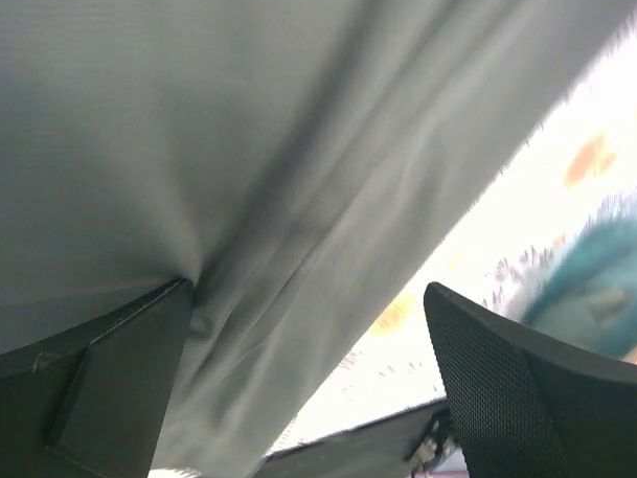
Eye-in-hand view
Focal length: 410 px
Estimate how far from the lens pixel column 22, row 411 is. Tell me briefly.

The depth of pixel column 22, row 411 is 2.4in.

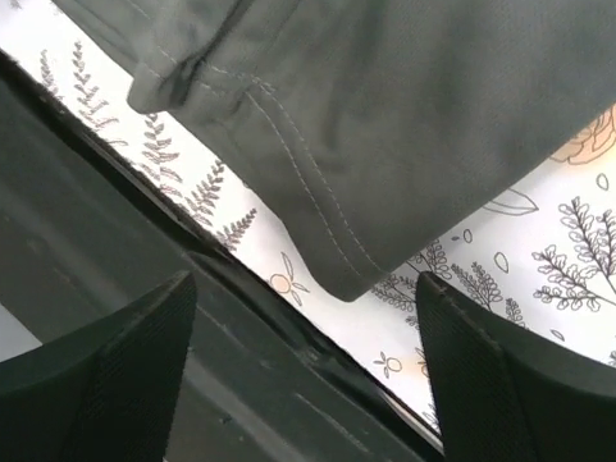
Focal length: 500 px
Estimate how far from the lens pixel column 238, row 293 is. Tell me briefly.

The depth of pixel column 238, row 293 is 8.1in.

